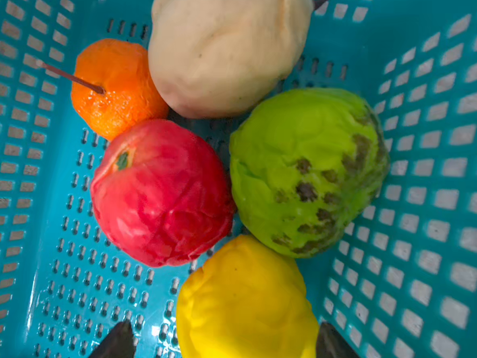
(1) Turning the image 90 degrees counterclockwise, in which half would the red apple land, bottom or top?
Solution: bottom
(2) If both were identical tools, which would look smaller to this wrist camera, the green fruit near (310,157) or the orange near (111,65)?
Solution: the orange
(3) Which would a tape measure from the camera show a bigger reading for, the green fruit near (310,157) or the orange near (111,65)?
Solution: the orange
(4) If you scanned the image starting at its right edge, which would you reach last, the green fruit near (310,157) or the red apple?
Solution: the red apple
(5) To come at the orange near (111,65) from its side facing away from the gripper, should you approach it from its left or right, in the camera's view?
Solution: left
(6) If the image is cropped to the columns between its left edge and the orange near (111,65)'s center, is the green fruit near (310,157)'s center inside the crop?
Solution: no
